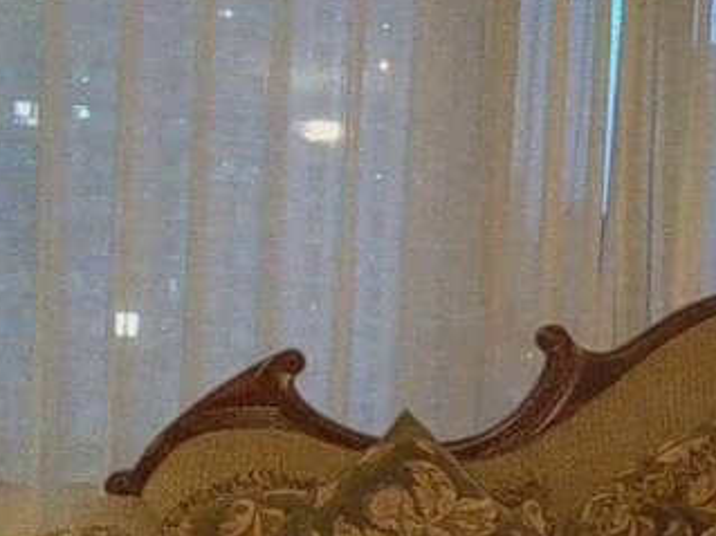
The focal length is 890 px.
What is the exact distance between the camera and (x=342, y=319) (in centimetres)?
248.8

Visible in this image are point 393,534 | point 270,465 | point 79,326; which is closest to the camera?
point 393,534

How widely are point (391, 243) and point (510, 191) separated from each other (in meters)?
0.37

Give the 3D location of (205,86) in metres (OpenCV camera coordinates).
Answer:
(-0.395, -0.476, 2.472)

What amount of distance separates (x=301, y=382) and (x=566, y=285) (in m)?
0.80

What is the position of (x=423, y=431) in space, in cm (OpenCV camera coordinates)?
(12.1, 30.3, 161.5)

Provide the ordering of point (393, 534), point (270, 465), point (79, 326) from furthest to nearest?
point (79, 326), point (270, 465), point (393, 534)

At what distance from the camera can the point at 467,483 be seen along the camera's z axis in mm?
1551

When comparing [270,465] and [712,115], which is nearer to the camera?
[270,465]

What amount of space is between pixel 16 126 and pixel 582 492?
1704 mm

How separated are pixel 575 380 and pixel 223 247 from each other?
1.06m

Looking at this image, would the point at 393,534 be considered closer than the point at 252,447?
Yes

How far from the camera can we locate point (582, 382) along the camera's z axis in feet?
6.20

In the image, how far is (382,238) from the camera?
2.50 m

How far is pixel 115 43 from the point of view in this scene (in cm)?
245.7

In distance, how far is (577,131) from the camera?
8.319ft

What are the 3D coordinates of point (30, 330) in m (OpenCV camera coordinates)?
(-0.850, 0.171, 2.433)

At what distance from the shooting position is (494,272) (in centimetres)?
251.4

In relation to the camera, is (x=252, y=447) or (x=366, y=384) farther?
(x=366, y=384)

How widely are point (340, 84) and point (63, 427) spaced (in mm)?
1182

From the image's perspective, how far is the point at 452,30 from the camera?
2.51 meters

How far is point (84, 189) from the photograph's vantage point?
2.45 meters

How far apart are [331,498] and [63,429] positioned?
3.836 feet
